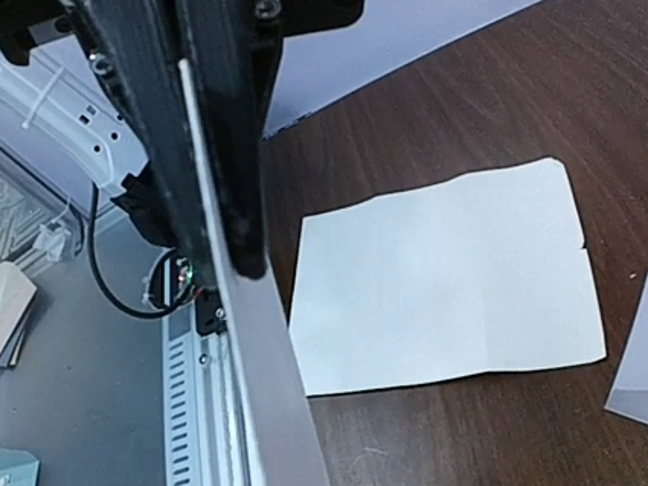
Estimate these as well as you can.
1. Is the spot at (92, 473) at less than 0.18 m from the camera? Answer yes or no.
no
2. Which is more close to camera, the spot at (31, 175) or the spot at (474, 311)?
Looks like the spot at (474, 311).
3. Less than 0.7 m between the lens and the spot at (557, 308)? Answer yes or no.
yes
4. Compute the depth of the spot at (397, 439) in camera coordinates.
I'd say 0.349 m.
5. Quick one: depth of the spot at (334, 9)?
Approximately 0.131 m.
